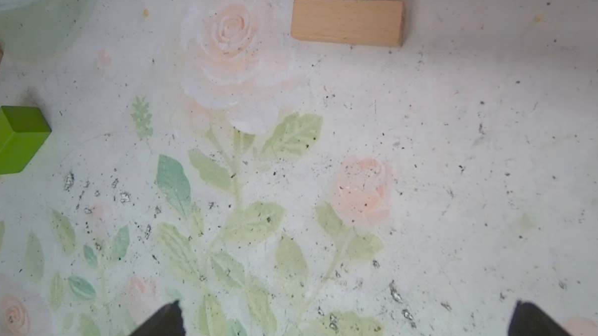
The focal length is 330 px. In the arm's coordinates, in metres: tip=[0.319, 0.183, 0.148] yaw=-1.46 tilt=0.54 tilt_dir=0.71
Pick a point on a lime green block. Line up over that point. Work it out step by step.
Lime green block: pixel (15, 133)
Going straight down, the gripper lands at: (410, 205)
Error right in the picture ≈ -0.341 m
Error up in the picture ≈ 0.043 m
Picture right, in the arm's axes = (cos(yaw), sin(yaw)) = (cos(-1.46), sin(-1.46)) = (0.111, -0.994)
Picture up, in the arm's axes = (-sin(yaw), cos(yaw)) = (0.994, 0.111)
Move = error right · picture right + error up · picture up = -0.341 · (0.111, -0.994) + 0.043 · (0.994, 0.111) = (0.005, 0.344) m
Target = tip + move = (0.319, 0.183) + (0.005, 0.344) = (0.324, 0.527) m
Length of the move = √(0.005² + 0.344²) = 0.344 m
Lined up before the move (within 0.02 m)? 0.344 ≥ 0.02, so no
